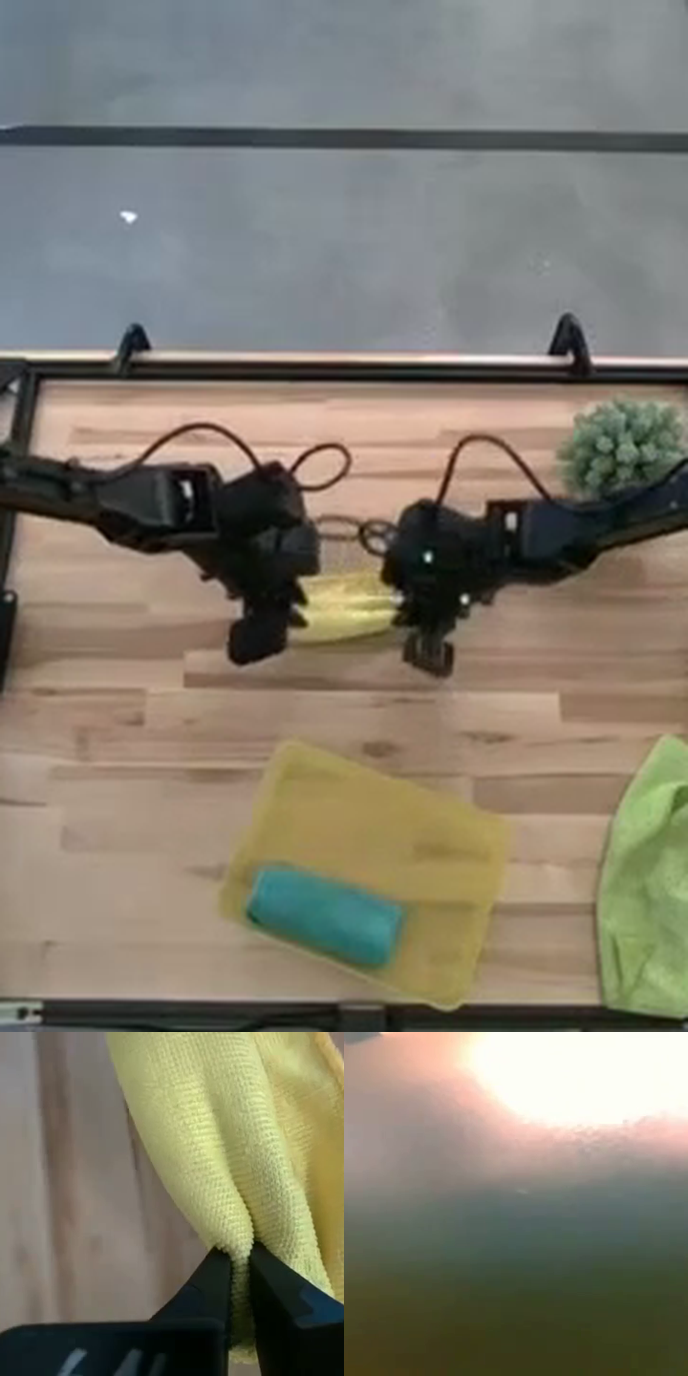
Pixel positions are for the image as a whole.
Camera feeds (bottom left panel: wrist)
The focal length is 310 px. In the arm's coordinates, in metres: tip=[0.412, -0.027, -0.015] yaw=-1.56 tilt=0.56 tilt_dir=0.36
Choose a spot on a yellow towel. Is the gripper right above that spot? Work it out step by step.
Yellow towel: pixel (236, 1228)
Going straight down, the gripper lands at: (237, 1258)
Gap right in the picture: about 0.001 m
Gap up in the picture: about 0.009 m
Picture right, in the arm's axes = (cos(yaw), sin(yaw)) = (cos(-1.56), sin(-1.56)) = (0.011, -1.000)
Picture up, in the arm's axes = (-sin(yaw), cos(yaw)) = (1.000, 0.011)
Move = gap right * picture right + gap up * picture up = 0.001 * (0.011, -1.000) + 0.009 * (1.000, 0.011) = (0.009, -0.001) m
New position = tip + move = (0.412, -0.027) + (0.009, -0.001) = (0.421, -0.028) m
Distance to move = sqrt(0.009^2 + (-0.001)^2) = 0.009 m
Lined up (within 0.02 m)? 0.009 < 0.02, so yes
